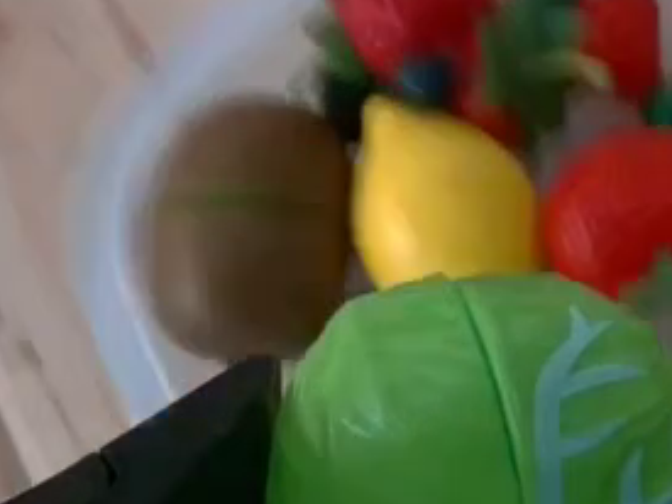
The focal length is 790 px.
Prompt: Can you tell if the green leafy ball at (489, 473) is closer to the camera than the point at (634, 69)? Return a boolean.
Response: True

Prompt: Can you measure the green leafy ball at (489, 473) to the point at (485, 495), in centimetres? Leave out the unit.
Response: 0.2

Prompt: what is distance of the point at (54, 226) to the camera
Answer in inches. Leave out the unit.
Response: 9.5

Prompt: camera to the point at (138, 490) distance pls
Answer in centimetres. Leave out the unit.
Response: 6.8

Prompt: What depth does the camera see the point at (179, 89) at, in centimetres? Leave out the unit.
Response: 24.0

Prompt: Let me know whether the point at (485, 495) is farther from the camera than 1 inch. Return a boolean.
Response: True

